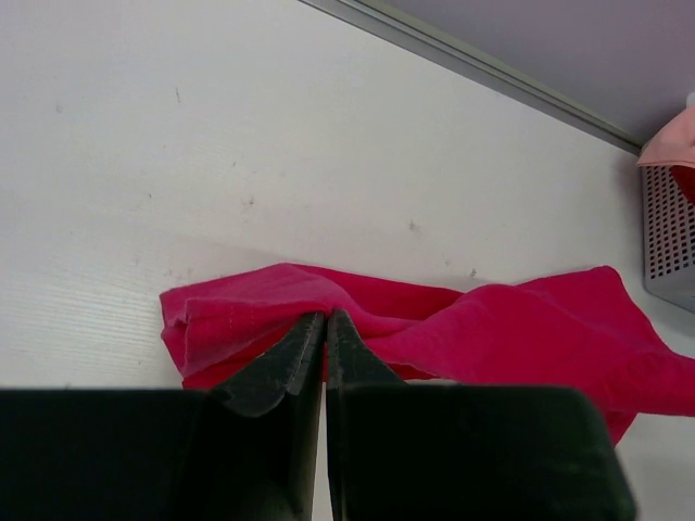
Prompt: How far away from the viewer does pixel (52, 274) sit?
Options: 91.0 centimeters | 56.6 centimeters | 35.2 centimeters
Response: 35.2 centimeters

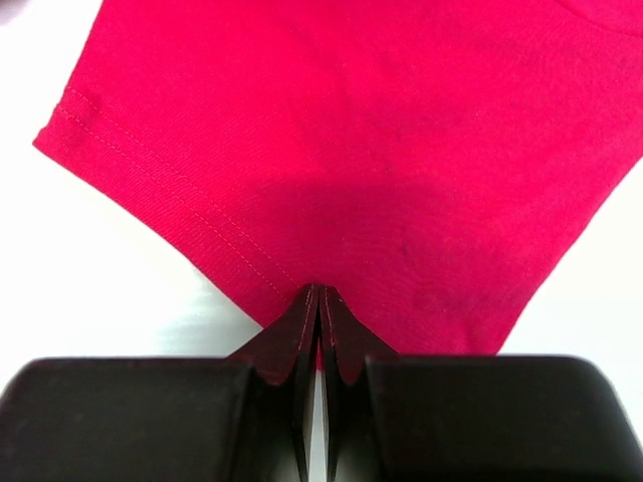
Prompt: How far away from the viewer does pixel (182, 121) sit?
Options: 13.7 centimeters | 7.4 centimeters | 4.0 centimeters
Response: 13.7 centimeters

